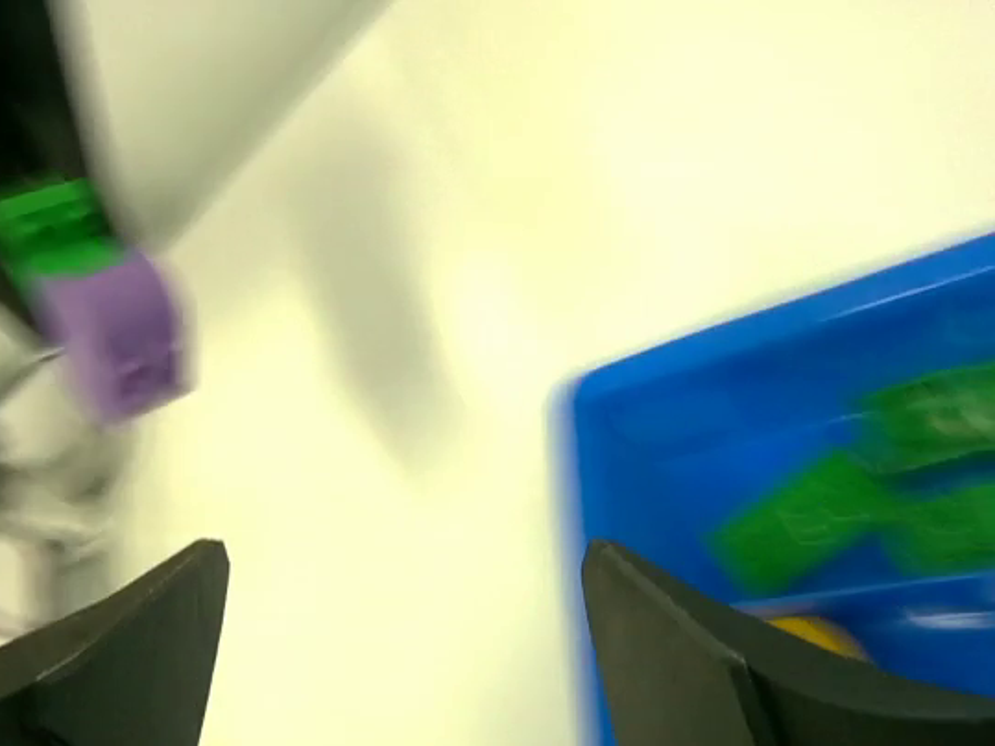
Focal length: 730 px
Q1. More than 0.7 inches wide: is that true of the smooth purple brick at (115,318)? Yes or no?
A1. yes

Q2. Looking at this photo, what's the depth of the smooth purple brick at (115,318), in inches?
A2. approx. 9 inches

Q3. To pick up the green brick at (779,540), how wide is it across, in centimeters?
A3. approx. 3 centimeters

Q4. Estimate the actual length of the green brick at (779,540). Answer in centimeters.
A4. approx. 6 centimeters

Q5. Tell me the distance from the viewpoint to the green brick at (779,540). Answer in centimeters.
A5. approx. 28 centimeters

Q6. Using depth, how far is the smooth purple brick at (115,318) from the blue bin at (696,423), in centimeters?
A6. approx. 23 centimeters

